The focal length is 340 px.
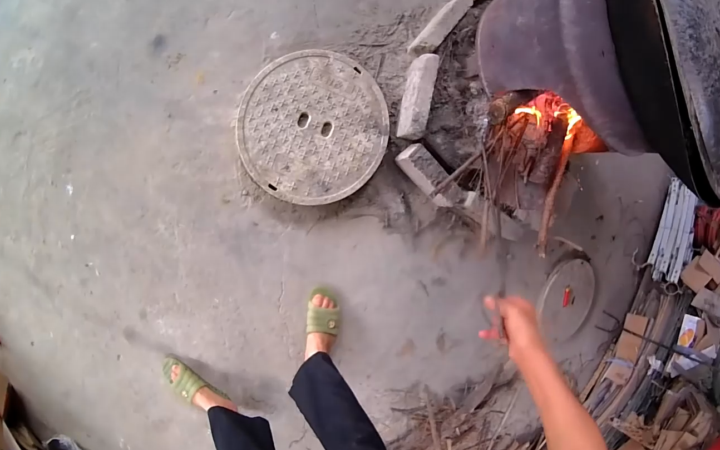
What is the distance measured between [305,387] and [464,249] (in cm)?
64.2

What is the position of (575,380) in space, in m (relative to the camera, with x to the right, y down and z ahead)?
(1.192, 0.909, 1.534)

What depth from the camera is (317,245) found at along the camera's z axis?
3.085ft

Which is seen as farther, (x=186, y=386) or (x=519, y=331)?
(x=186, y=386)

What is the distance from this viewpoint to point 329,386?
80.8 centimetres

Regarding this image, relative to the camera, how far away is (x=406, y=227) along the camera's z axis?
99.2cm

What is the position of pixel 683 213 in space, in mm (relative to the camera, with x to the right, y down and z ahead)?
(1973, -96, 1420)

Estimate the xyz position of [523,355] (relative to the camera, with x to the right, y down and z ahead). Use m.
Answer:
(0.227, 0.188, 0.423)

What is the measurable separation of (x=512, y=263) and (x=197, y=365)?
108.5 cm

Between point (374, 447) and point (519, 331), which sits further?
point (374, 447)

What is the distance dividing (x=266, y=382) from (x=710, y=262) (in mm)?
2238

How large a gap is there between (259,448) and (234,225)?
1.852 feet

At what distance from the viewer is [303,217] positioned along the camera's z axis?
89.8 centimetres

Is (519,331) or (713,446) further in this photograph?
(713,446)

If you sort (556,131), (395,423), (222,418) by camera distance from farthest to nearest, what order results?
(395,423) > (556,131) > (222,418)

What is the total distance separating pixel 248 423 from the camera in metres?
0.769

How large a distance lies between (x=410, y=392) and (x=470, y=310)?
372 millimetres

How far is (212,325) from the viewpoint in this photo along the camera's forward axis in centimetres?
86.9

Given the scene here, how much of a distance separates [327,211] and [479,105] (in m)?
0.555

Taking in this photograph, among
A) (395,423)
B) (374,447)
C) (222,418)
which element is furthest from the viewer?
(395,423)

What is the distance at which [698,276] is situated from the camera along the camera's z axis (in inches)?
45.91

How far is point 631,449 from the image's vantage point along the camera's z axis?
3.388 feet

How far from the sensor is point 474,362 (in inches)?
45.92
